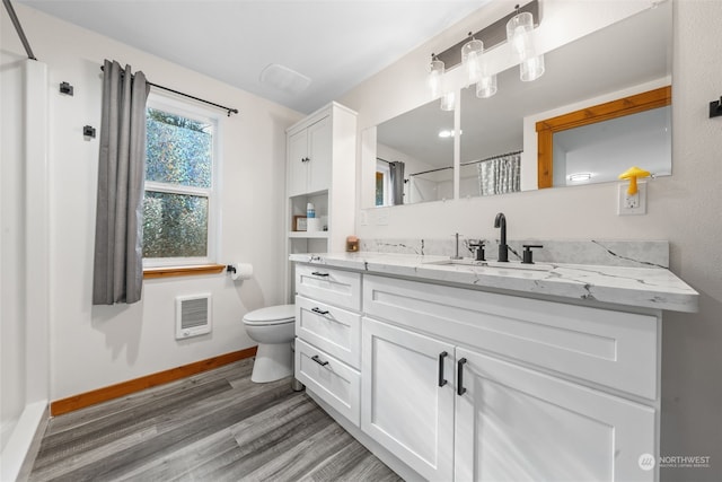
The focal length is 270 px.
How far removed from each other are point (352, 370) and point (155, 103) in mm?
2333

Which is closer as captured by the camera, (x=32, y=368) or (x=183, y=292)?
(x=32, y=368)

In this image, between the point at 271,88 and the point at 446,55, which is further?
the point at 271,88

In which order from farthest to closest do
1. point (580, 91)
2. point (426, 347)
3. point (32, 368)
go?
point (32, 368) > point (580, 91) > point (426, 347)

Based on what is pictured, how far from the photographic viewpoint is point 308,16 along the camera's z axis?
1.58m

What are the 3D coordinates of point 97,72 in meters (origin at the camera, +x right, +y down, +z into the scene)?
(-1.67, -1.07, 1.68)

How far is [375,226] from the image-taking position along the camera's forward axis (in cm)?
209

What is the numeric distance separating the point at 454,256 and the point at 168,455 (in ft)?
5.73

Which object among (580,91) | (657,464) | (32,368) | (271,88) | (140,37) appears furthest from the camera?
(271,88)

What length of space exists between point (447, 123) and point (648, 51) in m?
0.85

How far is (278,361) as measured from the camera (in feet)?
6.36

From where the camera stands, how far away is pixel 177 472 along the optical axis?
3.80 ft

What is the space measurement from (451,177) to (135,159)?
2016mm

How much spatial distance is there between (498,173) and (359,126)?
1.24 meters

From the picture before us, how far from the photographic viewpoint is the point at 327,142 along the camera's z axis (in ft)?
7.04

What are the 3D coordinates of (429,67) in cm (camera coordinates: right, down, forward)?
(45, -115, 176)

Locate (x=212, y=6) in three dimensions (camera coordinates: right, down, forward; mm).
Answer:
(-845, -1337, 1514)

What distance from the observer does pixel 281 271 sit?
101 inches

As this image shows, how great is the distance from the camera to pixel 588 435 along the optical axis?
677mm

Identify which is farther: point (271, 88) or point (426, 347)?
point (271, 88)

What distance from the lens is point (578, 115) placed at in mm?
1182

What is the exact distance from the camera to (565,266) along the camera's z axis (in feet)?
3.63

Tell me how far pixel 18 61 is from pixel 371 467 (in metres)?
2.76
